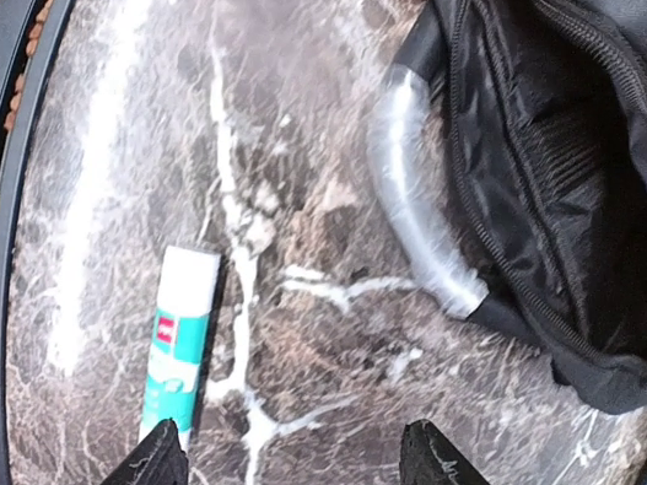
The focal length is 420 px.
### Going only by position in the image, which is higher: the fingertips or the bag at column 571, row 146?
the bag at column 571, row 146

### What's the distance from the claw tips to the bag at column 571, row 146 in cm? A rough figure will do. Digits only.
16

